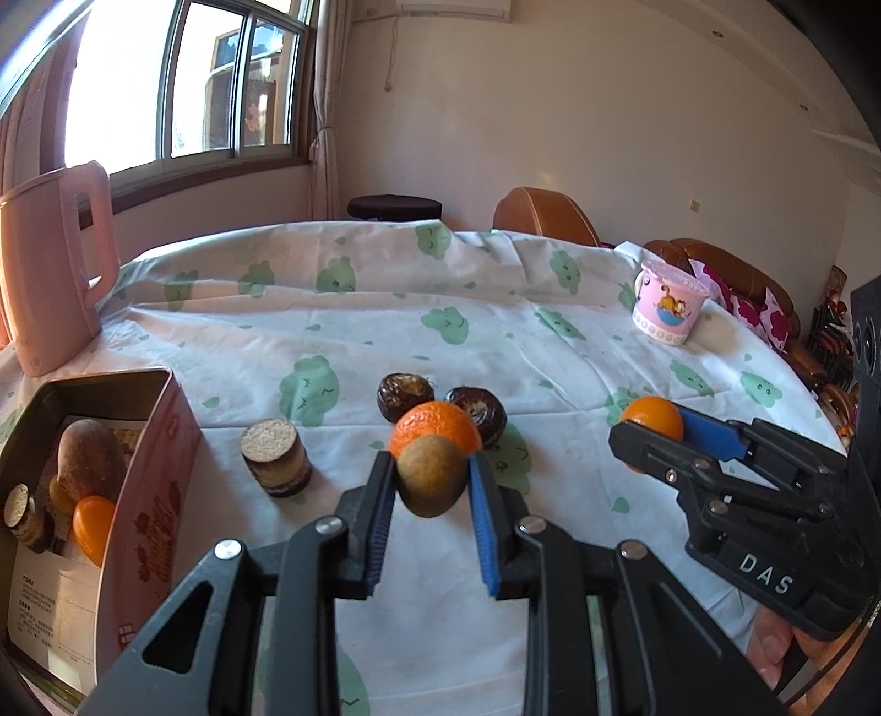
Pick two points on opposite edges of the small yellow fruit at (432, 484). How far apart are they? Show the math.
Real size ~ 2.9 cm
Opposite edges: (432, 434), (432, 516)
Size in the image = 516 - 434 = 82 px
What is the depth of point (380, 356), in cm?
26.0
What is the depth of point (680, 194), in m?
1.81
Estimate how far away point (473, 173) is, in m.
2.07
